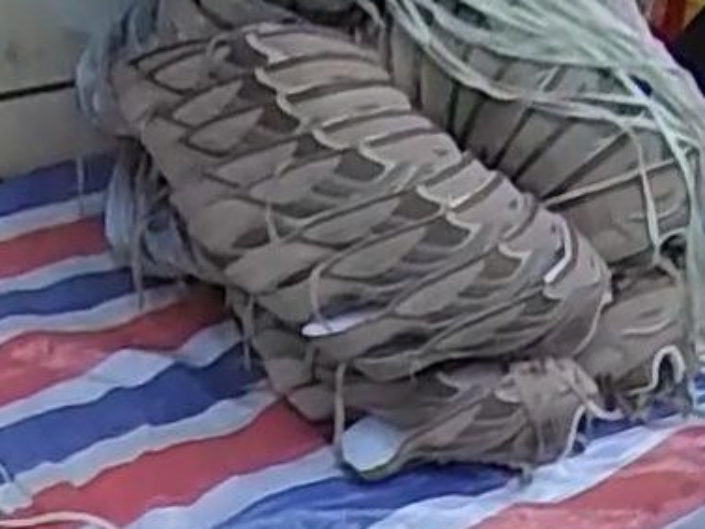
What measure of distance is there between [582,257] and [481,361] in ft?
0.43

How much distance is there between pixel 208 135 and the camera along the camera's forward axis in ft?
3.72

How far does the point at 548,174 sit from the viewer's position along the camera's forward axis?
1165 mm

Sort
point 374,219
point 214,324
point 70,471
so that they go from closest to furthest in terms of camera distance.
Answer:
point 374,219
point 70,471
point 214,324

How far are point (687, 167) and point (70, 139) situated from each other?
766 mm

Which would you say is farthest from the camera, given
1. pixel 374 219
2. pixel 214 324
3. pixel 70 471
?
pixel 214 324

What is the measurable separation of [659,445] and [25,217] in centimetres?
79.9

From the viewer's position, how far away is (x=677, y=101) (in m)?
1.13

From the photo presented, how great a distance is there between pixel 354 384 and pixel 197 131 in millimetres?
268

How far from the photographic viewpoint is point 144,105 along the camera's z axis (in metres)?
1.20

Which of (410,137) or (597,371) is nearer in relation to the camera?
(410,137)

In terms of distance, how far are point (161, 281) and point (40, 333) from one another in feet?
0.51

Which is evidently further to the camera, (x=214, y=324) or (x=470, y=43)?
(x=214, y=324)

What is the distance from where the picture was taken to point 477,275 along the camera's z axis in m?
1.06

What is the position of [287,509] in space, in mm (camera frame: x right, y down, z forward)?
(-59, 220, 1132)

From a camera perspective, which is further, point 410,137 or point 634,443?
point 634,443

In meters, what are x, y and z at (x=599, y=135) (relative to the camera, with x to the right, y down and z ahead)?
(0.221, -0.115, 1.139)

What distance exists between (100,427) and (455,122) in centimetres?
46.8

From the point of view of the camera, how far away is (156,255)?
4.460ft

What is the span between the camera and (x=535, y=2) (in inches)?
45.43

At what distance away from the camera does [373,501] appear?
1.16 metres

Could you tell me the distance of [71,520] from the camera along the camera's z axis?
1.12m

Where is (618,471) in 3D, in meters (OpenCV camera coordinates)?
(0.254, 0.199, 1.204)
